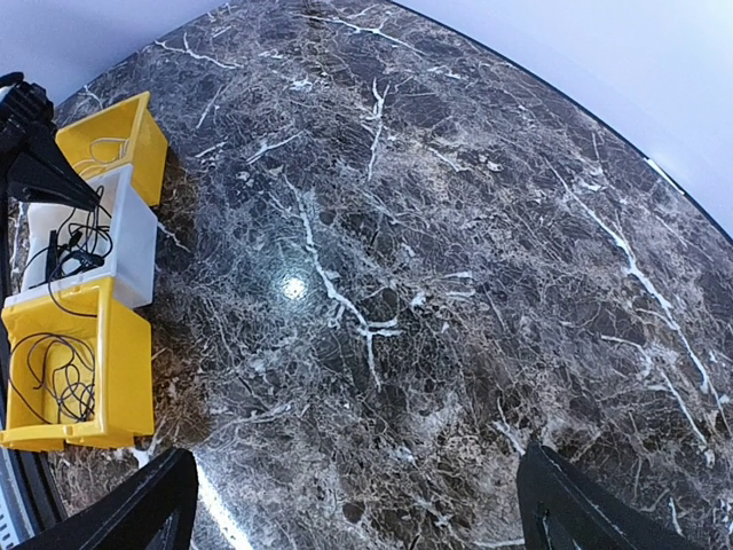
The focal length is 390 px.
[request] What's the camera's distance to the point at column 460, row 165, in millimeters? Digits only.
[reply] 370
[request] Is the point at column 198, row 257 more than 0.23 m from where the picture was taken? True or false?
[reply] true
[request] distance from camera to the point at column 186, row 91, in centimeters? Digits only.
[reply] 48.7
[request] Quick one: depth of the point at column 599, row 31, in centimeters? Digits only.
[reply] 33.3
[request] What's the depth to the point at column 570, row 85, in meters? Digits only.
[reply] 0.420
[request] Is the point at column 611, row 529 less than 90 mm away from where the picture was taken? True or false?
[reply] true
